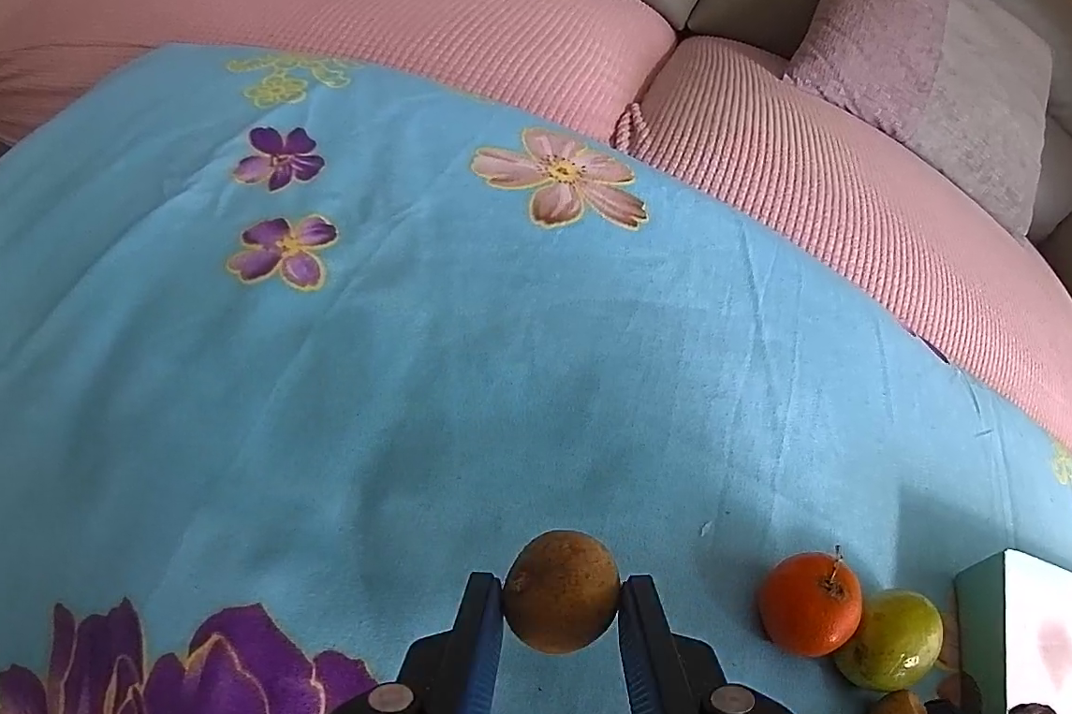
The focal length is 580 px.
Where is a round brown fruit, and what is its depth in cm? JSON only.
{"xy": [561, 591], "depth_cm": 10.8}
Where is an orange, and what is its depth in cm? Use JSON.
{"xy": [810, 604], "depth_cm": 16.5}
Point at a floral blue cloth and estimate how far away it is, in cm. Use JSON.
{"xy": [262, 388], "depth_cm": 16.5}
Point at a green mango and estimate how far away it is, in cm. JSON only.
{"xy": [893, 639], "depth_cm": 16.2}
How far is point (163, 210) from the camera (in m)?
0.182
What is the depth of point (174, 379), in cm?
15.5
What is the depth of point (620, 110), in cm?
41.8
